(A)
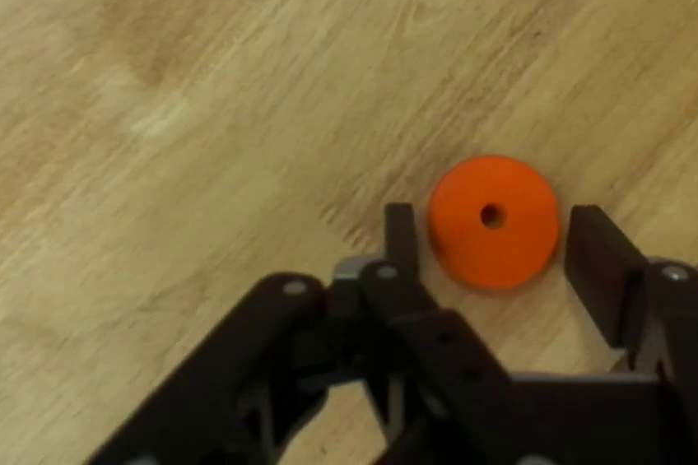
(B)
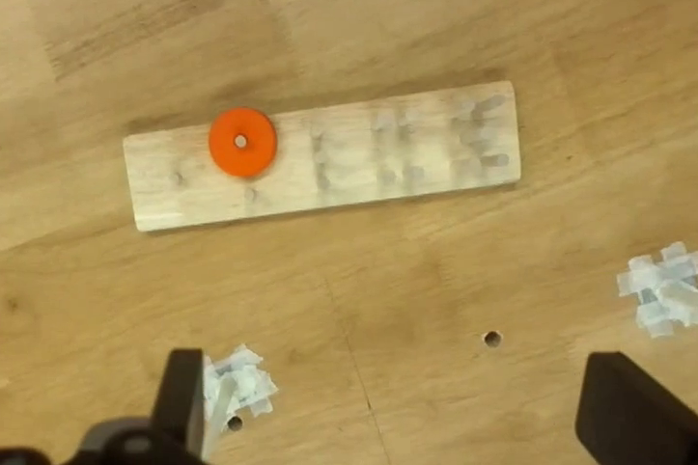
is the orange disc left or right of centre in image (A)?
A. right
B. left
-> A. right
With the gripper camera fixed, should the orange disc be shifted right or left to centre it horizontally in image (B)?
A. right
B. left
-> A. right
